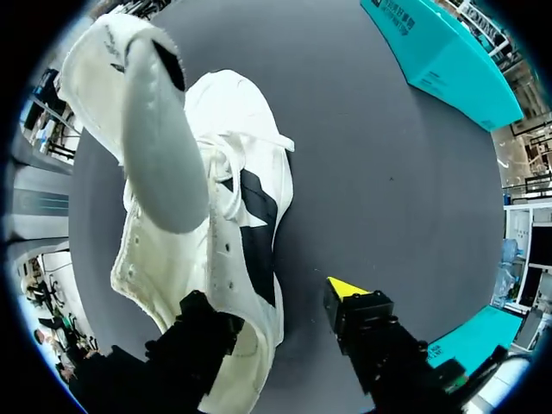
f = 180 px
Prompt: How much is the distance from point (295, 282) to point (360, 128)? In millimetres, please. A rough figure will do.
Response: 180 mm

Prompt: Tell me the distance between the camera and point (306, 221). In millimetres, please. A rough figure will do.
Response: 172 mm

Prompt: Compute the depth of point (318, 348) in camera coordinates. In millimetres, please. A rough figure will do.
Response: 168 mm

Prompt: Tell me the distance from the viewpoint to point (393, 229). In millimetres, please. A rough figure will do.
Response: 174 mm

Prompt: From this vantage point, how far off is point (360, 128)? In millimetres, please. A rough figure will do.
Response: 177 mm

Prompt: From this vantage point, how far off is point (401, 283)? In millimetres, please. A rough figure will do.
Response: 173 mm

